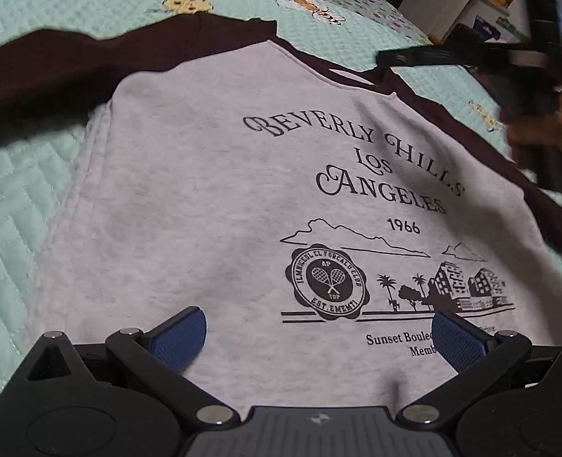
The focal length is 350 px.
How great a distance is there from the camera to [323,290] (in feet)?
0.587

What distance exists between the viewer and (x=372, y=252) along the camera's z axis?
0.211m

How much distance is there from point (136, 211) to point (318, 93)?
22.2 cm

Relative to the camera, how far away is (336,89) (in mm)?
338

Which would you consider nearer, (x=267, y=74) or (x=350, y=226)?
(x=350, y=226)

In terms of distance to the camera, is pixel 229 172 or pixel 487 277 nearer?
pixel 229 172

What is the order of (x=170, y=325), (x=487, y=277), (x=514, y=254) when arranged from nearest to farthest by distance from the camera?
(x=170, y=325), (x=487, y=277), (x=514, y=254)

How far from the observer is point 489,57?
0.197 metres

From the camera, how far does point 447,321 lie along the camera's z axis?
114 millimetres

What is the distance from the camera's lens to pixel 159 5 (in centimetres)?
36.9

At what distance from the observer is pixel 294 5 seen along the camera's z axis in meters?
0.564

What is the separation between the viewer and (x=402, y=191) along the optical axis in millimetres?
270

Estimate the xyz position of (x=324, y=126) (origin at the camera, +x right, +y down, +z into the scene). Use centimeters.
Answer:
(3.5, -8.4, 27.9)

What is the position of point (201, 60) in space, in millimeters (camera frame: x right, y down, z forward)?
(-69, -138, 264)

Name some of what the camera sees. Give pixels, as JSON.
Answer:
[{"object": "bed", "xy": [0, 205]}]

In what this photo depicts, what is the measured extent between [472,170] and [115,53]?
1.214ft

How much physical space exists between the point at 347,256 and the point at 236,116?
0.125m

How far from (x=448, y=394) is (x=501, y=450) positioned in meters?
0.021
